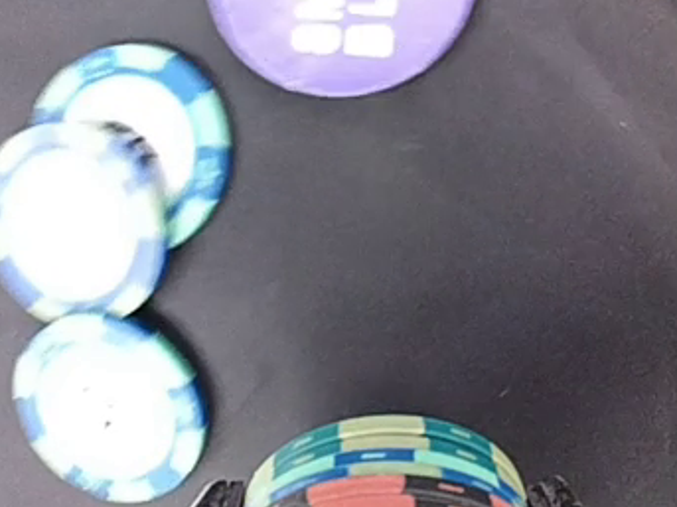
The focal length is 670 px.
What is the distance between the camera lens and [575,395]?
11.8 centimetres

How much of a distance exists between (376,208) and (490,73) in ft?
0.101

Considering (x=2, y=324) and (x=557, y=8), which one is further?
(x=2, y=324)

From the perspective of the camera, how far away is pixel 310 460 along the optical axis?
7.6 cm

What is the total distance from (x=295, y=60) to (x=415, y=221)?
0.035 metres

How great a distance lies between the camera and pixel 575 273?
0.376 ft

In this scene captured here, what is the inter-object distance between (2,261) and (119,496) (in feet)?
0.172

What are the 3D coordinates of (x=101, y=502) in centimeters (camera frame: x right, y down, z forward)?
(-5.0, 5.4, 13.2)

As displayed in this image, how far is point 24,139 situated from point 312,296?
6.2cm

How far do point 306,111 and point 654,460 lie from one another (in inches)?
3.70

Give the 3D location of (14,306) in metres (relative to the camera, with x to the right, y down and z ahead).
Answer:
(-0.067, 0.012, 0.129)

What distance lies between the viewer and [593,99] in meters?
0.110

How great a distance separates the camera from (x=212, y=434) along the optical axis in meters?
0.127

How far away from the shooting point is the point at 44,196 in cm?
11.8

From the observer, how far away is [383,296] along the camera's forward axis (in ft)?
0.391

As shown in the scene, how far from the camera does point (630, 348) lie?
0.115 metres

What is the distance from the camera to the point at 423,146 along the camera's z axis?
4.52 inches

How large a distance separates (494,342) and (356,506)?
0.059 m

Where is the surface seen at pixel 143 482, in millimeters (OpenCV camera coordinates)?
(-39, 46, 127)
